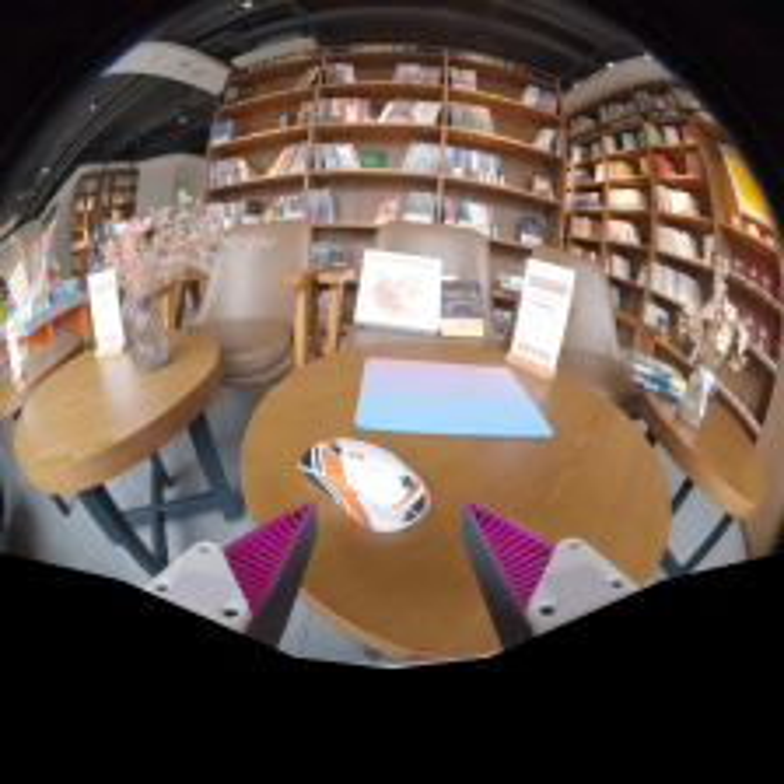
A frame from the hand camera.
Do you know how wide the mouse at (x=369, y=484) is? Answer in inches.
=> I'd put it at 2.4 inches.
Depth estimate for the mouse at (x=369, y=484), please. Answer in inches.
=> It's 9.7 inches away.
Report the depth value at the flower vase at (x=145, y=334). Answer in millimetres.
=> The depth is 408 millimetres.
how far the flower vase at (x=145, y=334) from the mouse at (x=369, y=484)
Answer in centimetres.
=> The distance is about 49.1 centimetres.
